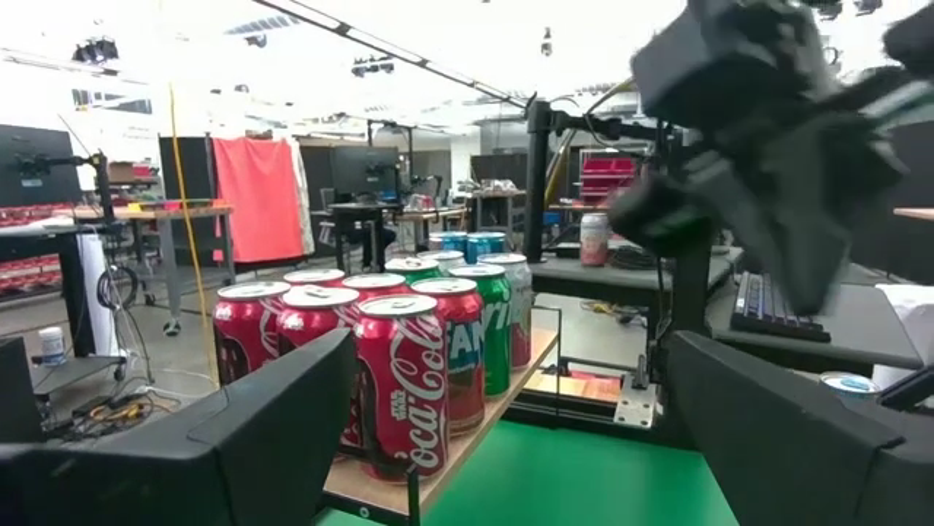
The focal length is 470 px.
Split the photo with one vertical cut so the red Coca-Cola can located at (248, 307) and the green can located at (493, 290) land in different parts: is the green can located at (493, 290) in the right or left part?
right
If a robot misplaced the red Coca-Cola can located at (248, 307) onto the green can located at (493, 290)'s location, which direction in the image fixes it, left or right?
left
